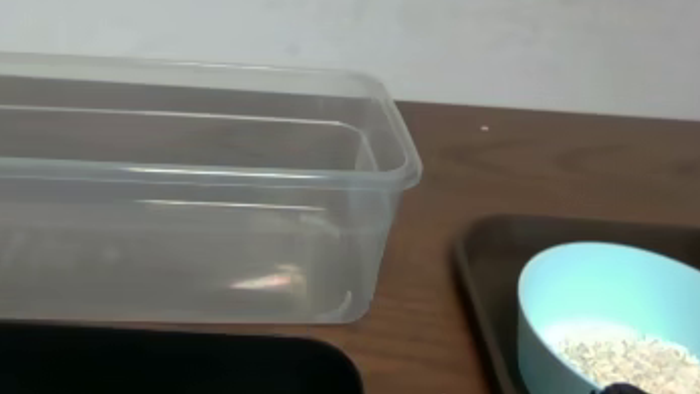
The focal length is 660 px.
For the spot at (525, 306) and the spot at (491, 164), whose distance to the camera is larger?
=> spot at (491, 164)
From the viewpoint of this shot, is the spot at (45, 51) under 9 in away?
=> no
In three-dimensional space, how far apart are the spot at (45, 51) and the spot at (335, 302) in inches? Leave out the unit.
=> 15.2
